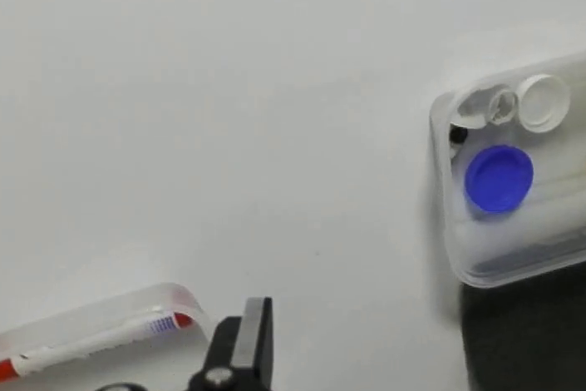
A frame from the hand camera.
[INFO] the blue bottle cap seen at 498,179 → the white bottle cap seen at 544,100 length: 4.9 cm
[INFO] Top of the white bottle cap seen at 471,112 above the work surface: 1.6 cm
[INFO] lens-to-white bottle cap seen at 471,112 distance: 32.5 cm
